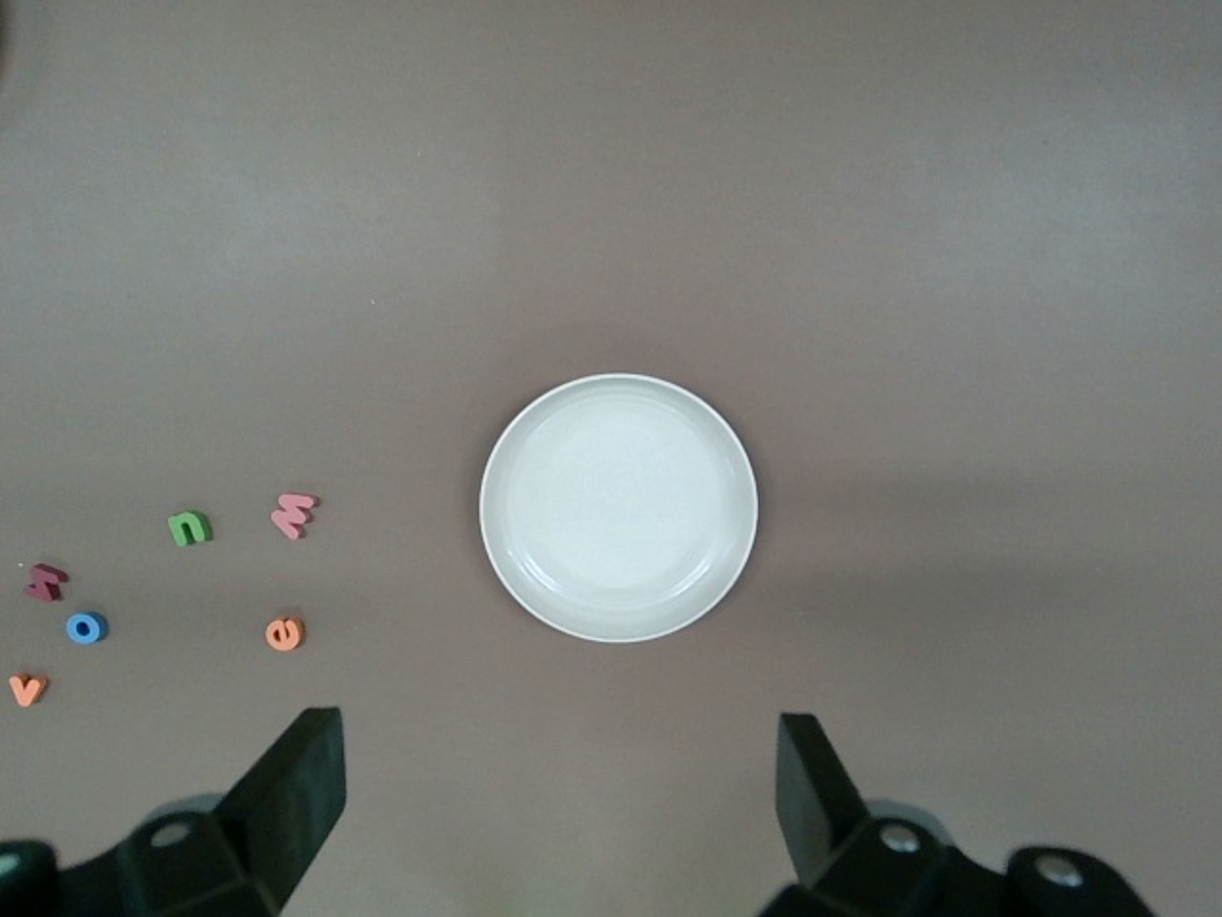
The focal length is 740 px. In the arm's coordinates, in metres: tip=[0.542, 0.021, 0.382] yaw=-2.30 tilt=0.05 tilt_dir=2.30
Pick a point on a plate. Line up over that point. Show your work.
Plate: at (617, 495)
Where the gripper would land: (598, 457)
Offset right in the image ≈ 0.014 m
Offset up in the image ≈ -0.029 m
Image right, in the arm's axes = (cos(yaw), sin(yaw)) = (cos(-2.30), sin(-2.30)) = (-0.666, -0.746)
Image up, in the arm's axes = (-sin(yaw), cos(yaw)) = (0.746, -0.666)
Move = offset right × image right + offset up × image up = 0.014 × (-0.666, -0.746) + (-0.029) × (0.746, -0.666) = (-0.031, 0.009) m
New position = tip + move = (0.542, 0.021) + (-0.031, 0.009) = (0.511, 0.030) m
Length of the move = √((-0.031)² + 0.009²) = 0.032 m
Lined up before the move (within 0.02 m)? 0.032 ≥ 0.02, so no
